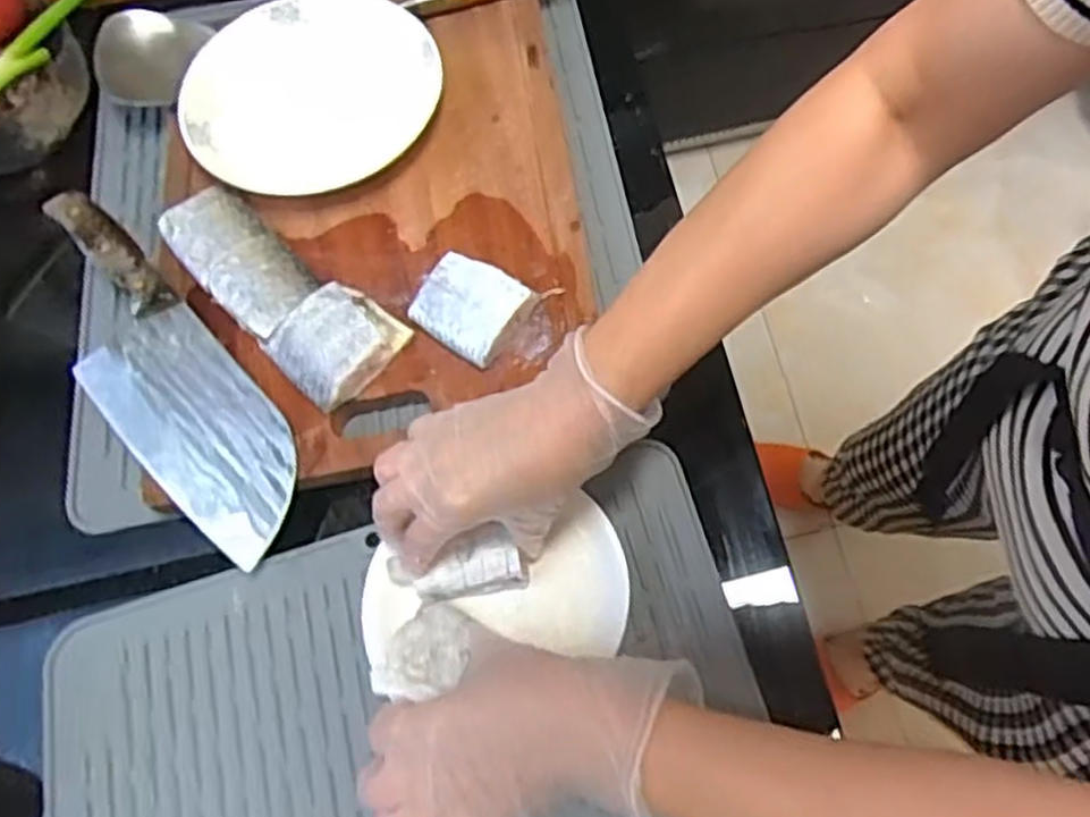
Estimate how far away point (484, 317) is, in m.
0.551
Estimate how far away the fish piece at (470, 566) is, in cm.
49.5
